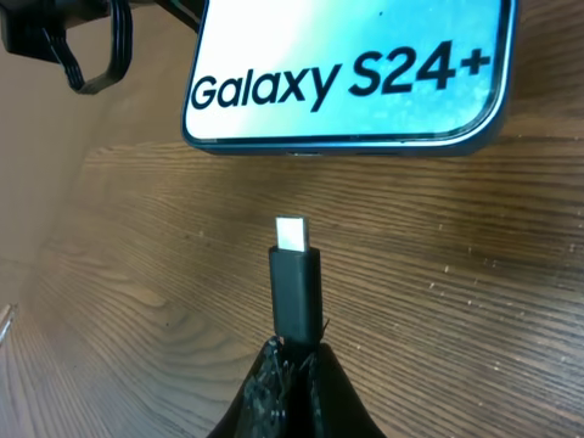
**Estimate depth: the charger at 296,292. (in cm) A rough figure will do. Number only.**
9

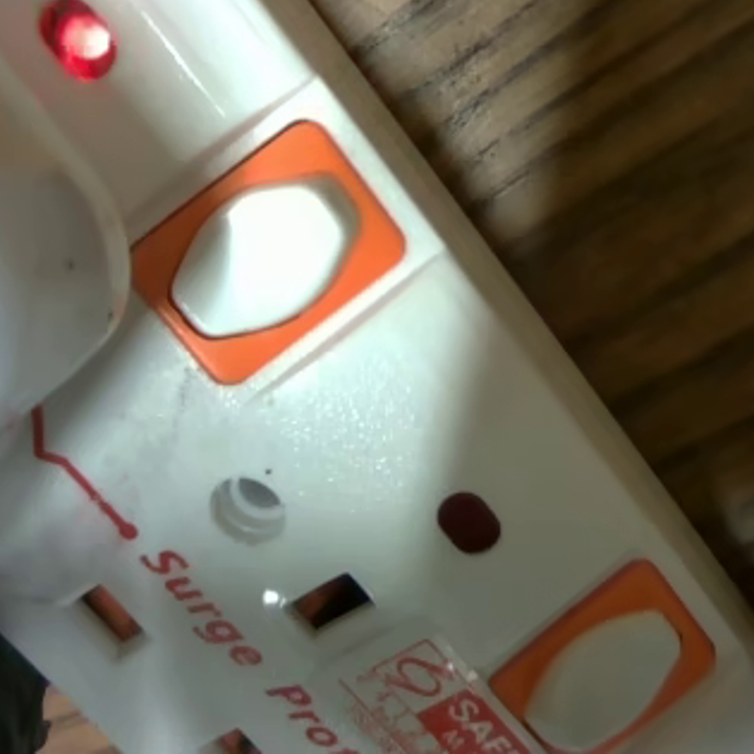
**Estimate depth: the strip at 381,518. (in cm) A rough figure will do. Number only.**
8

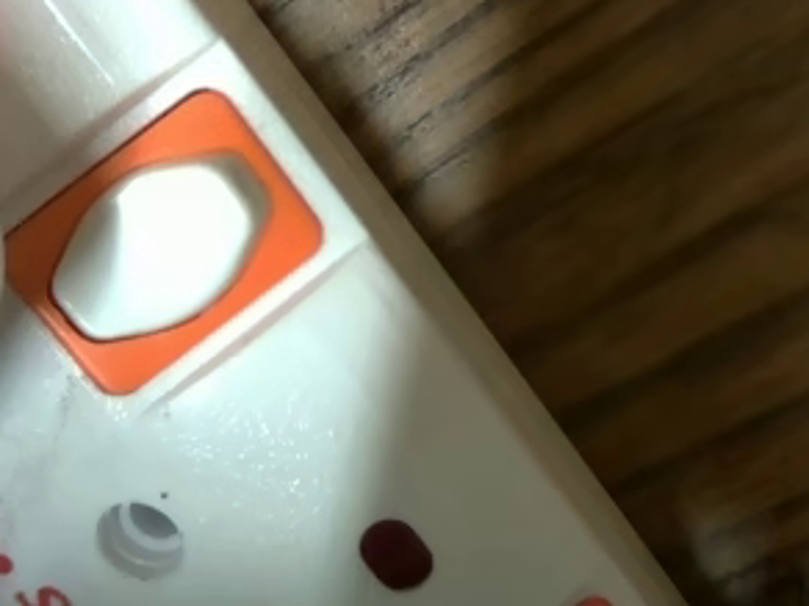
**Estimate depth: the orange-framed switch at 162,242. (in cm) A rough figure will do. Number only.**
7

